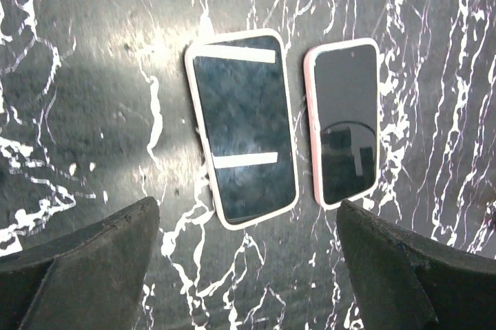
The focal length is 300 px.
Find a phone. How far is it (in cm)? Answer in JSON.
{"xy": [235, 61], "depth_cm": 21.3}
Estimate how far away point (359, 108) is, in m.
0.275
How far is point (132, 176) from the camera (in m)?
0.215
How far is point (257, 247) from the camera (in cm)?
28.3
